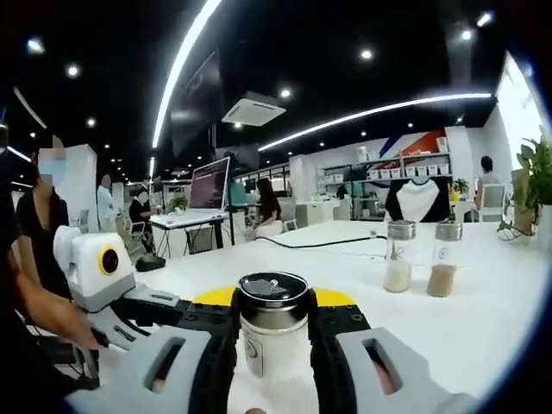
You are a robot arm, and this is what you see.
Comparing the seasoning bottle at (272, 332) and the surface at (341, 72), the more distant object is the surface at (341, 72).
From the look of it, the surface at (157, 235) is 1.8 meters from the camera.
In this image, the depth of the surface at (320, 127) is roughly 3.9 meters.
The distance between the camera and the surface at (329, 111) comes out to 3.7 meters.
The picture puts the surface at (329, 261) at a depth of 0.5 meters.
The estimated distance from the seasoning bottle at (272, 332) to the surface at (320, 127) is 4.4 meters.
